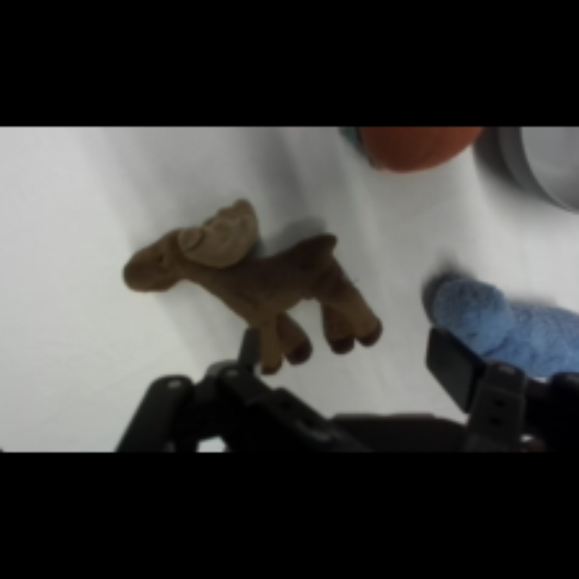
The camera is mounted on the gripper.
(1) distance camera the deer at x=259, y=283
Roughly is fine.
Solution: Roughly 259mm.
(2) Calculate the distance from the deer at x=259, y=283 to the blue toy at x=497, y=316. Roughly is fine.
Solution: Roughly 204mm.
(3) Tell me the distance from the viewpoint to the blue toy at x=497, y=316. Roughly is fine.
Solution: Roughly 267mm.
